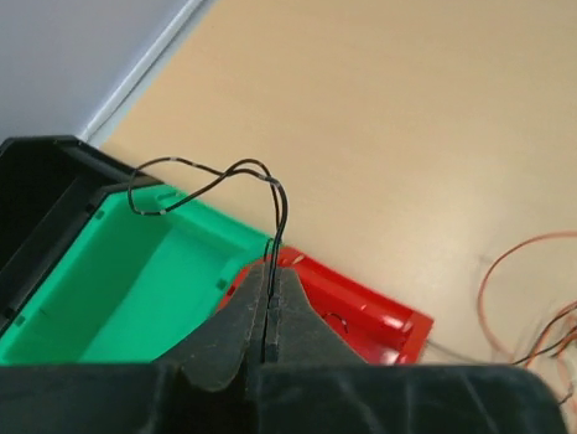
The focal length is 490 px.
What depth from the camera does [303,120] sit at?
0.453 metres

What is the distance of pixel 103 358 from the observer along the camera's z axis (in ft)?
1.270

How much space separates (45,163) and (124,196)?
121 millimetres

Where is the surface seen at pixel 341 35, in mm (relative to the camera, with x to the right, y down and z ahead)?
(53, -183, 489)

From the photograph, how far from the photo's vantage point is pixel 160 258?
16.40 inches

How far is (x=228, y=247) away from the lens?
373 mm

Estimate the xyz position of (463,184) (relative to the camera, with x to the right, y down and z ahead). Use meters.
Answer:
(0.144, -0.027, 0.397)

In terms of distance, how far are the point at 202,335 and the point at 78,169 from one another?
0.397 metres

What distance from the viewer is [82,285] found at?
1.174 ft

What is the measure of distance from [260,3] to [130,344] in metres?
0.376

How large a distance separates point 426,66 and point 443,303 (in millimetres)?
226

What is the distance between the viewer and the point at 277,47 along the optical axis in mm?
497

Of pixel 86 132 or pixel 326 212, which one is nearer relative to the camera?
pixel 326 212

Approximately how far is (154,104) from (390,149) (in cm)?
24.4

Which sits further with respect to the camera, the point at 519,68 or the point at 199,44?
the point at 199,44

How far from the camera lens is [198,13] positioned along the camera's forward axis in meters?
0.543

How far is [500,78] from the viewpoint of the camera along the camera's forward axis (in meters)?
0.433

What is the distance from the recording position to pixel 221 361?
0.249ft

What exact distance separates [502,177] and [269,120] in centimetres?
21.2

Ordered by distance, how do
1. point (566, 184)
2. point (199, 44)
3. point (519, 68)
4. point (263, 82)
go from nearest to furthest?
point (566, 184) → point (519, 68) → point (263, 82) → point (199, 44)

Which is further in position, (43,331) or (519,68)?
(519,68)

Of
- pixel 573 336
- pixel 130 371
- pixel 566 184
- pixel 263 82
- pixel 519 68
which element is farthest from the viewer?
pixel 263 82

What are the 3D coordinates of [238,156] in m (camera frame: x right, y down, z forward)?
(-0.046, -0.055, 0.449)
